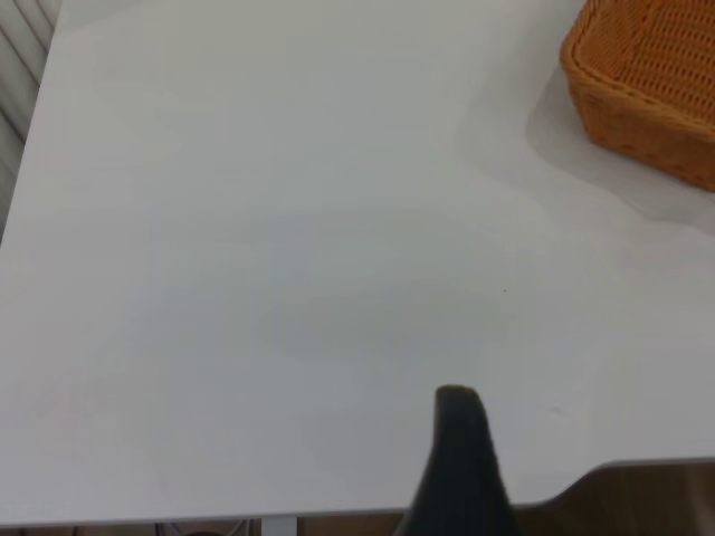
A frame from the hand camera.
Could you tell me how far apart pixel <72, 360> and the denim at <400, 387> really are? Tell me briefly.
I can't see the denim here.
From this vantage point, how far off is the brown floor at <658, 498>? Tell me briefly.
The estimated depth of the brown floor at <658, 498> from the camera is 121.1 cm.
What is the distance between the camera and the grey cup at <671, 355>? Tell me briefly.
This image doesn't seem to have a grey cup in it.
